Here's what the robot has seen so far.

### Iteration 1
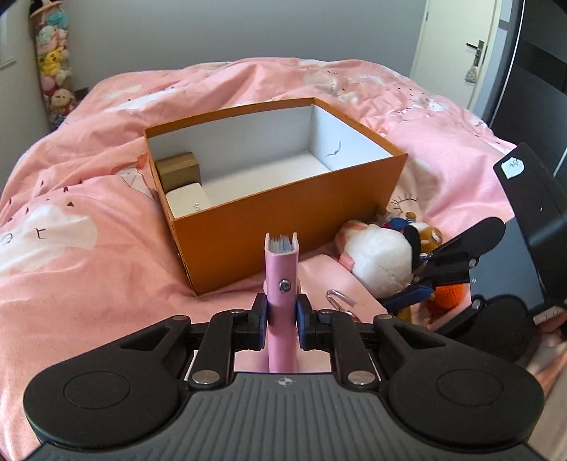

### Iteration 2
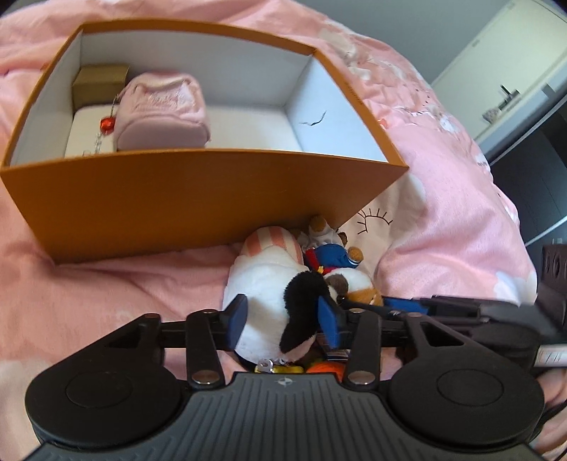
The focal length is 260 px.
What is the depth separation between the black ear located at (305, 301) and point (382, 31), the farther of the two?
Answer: My estimate is 55.5 inches.
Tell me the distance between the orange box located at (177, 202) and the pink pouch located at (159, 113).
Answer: About 4.2 inches apart.
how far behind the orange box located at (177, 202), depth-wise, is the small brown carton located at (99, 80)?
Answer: It's 1.2 inches deeper.
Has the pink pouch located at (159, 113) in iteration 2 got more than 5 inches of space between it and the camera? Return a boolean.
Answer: true
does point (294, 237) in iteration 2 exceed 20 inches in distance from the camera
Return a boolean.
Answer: false
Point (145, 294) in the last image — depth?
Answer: 7.1 inches.
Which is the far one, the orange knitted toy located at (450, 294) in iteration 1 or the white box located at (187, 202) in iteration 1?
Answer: It's the white box.
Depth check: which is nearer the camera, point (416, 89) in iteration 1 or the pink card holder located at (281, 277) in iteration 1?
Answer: The pink card holder located at (281, 277) in iteration 1, it seems.
